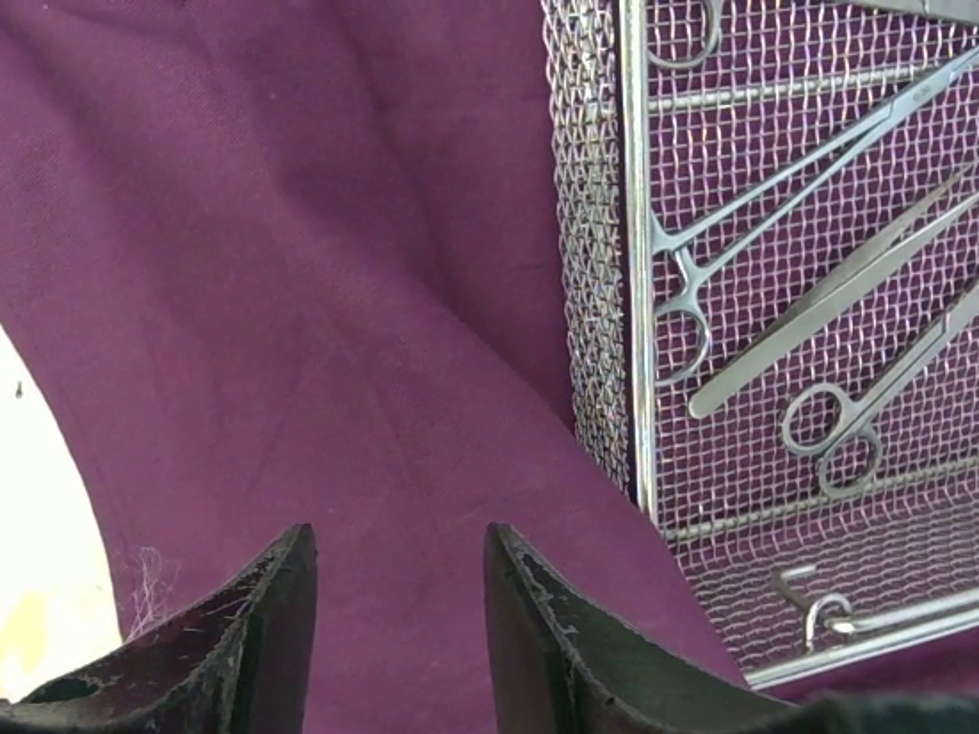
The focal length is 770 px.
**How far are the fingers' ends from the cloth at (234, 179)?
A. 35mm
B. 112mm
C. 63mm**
B. 112mm

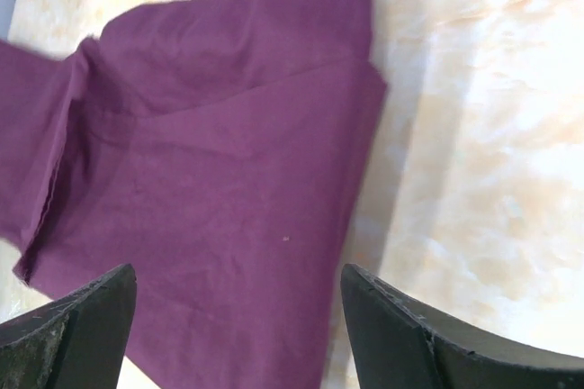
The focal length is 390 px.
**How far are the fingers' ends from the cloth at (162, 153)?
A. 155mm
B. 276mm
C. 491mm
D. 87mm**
B. 276mm

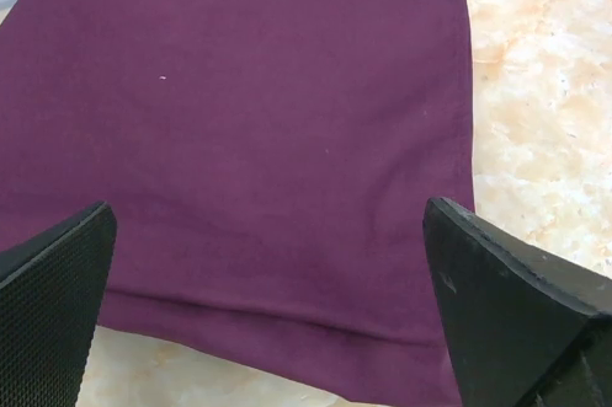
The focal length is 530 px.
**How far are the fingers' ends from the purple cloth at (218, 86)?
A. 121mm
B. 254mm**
B. 254mm

